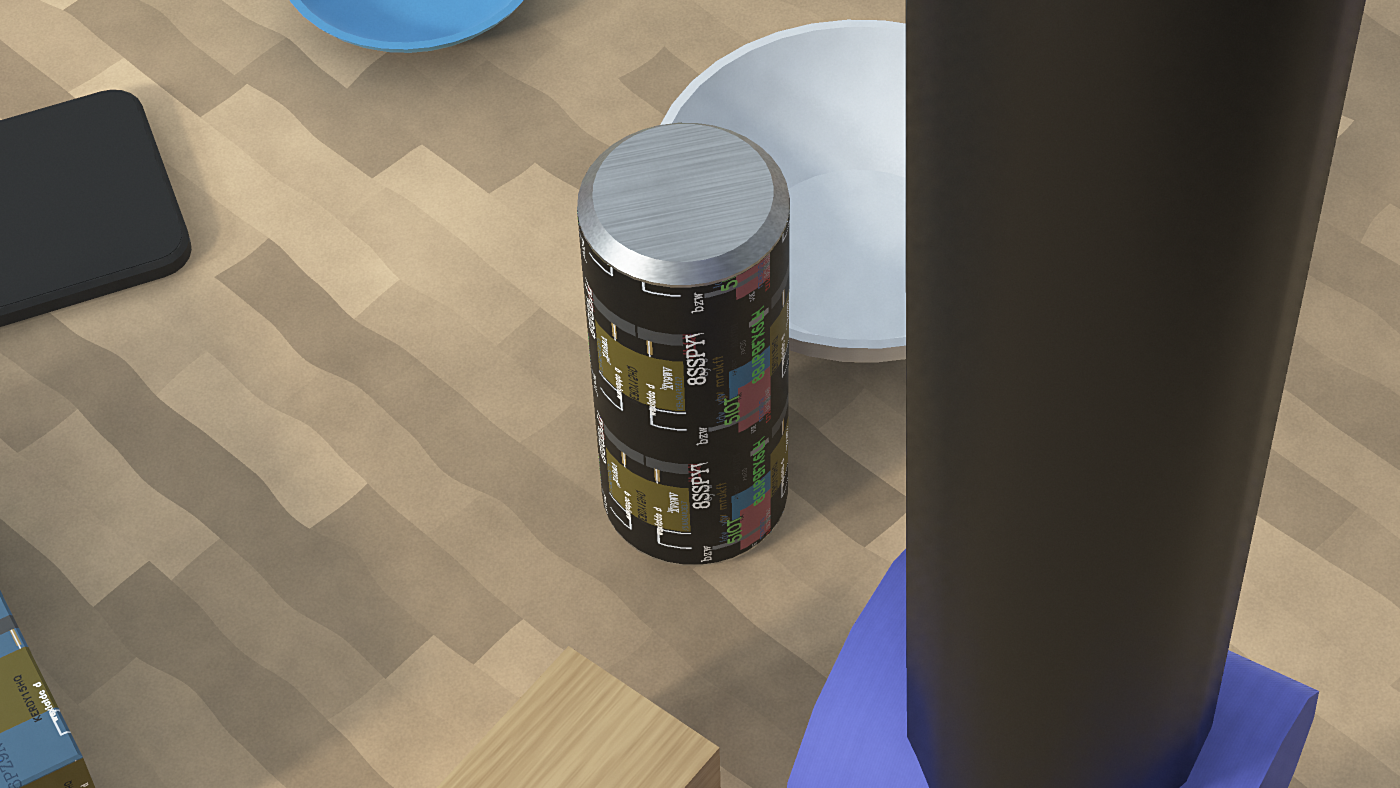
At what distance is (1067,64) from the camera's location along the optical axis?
33.4 cm

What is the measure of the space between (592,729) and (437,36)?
0.958 ft

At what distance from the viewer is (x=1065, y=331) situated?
1.250 ft

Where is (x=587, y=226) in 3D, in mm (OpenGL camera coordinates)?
(-28, 41, -692)

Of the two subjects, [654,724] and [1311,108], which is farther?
[654,724]

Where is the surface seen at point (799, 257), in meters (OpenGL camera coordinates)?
(0.030, 0.041, -0.848)

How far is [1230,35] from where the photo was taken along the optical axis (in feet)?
1.075

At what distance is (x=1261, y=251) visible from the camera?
0.373 metres

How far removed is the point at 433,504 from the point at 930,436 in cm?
38.8

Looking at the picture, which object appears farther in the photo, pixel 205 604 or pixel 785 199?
pixel 205 604

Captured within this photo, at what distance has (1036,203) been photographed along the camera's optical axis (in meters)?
0.358

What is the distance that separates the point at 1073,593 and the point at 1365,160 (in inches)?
18.35

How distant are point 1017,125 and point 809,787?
23.1 cm

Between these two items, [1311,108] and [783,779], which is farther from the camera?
[783,779]

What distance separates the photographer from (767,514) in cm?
77.9

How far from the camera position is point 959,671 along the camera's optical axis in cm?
48.4

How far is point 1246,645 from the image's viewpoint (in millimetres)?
769
